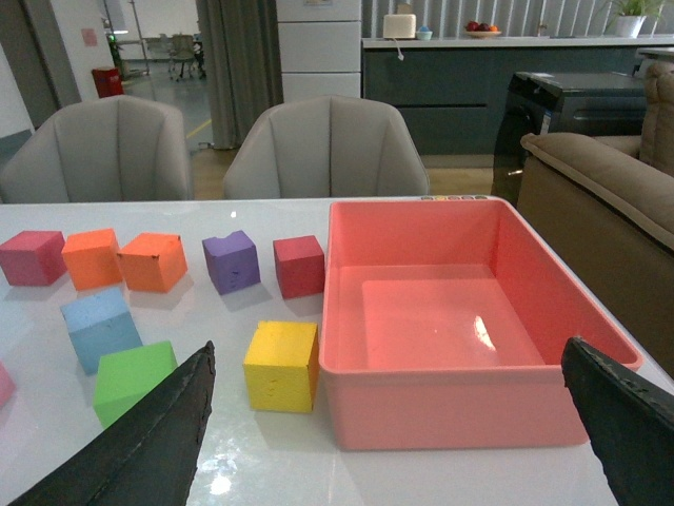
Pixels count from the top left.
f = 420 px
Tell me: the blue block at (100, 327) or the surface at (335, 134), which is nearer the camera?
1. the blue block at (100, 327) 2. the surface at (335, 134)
1
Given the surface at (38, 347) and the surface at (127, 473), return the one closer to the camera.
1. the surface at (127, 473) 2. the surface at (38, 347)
1
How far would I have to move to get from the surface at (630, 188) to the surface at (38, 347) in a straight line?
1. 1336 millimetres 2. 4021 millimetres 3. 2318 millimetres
1
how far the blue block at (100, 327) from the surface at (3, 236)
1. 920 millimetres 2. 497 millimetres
2
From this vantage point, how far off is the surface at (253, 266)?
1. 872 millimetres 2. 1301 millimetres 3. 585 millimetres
3
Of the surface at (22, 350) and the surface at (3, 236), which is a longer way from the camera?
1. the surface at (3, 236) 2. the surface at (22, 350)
1
